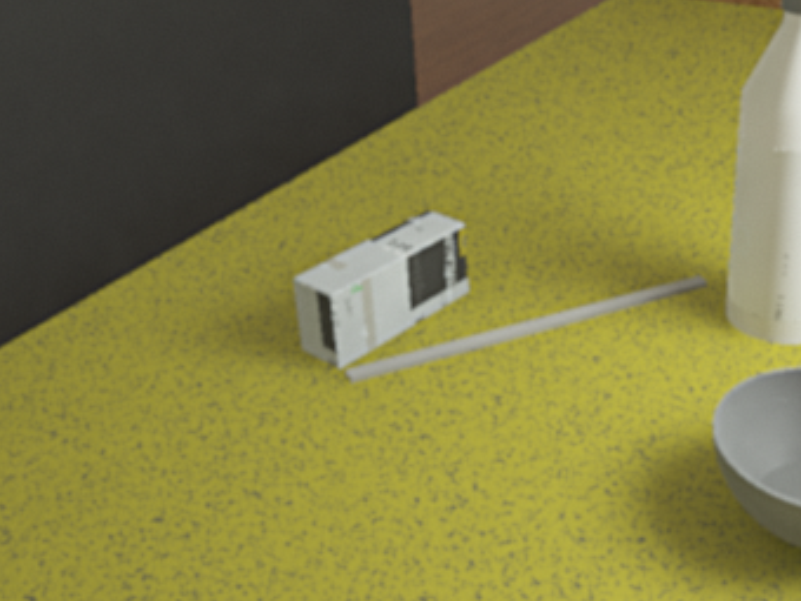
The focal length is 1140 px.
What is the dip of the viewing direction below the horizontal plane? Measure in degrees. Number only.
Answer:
31
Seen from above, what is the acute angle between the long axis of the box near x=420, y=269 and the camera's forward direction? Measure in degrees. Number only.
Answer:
48
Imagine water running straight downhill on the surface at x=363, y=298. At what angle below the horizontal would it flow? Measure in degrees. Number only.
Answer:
90
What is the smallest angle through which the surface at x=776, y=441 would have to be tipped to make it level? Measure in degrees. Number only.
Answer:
51
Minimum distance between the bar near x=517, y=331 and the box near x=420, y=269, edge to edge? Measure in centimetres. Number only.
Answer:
0.7
